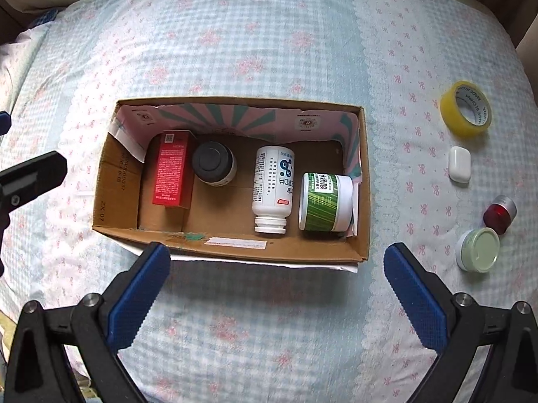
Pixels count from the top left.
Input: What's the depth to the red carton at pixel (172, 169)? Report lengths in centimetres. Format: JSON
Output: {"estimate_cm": 31.4}
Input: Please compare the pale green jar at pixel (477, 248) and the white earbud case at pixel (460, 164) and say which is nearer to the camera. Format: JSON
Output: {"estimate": "pale green jar"}
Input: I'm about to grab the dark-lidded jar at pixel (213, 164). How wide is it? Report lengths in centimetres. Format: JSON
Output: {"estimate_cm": 6.2}
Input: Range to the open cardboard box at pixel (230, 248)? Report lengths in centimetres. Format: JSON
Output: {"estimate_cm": 24.6}
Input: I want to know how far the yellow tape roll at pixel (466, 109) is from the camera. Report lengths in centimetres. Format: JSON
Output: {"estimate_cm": 35.6}
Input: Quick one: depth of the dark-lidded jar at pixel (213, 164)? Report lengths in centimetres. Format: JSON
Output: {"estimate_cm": 31.0}
